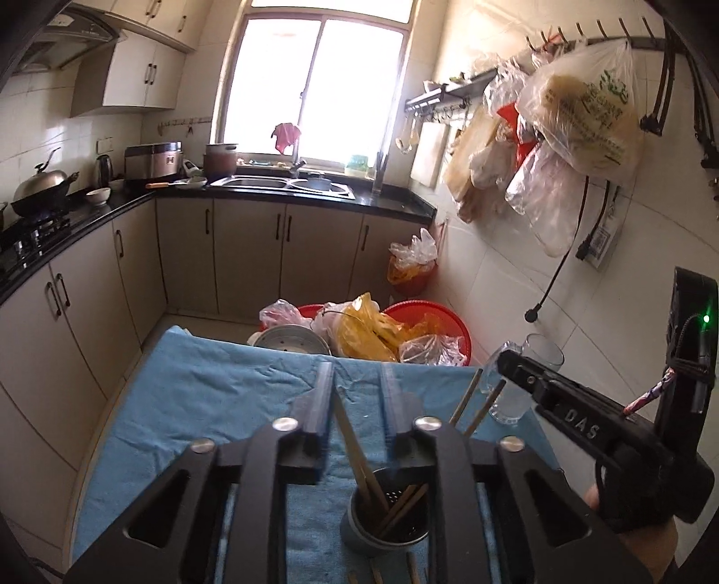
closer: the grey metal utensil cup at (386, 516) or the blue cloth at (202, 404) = the grey metal utensil cup
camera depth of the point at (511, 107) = 19.8 inches
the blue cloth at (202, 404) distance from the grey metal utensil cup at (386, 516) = 11.2 inches
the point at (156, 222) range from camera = 44.4 inches
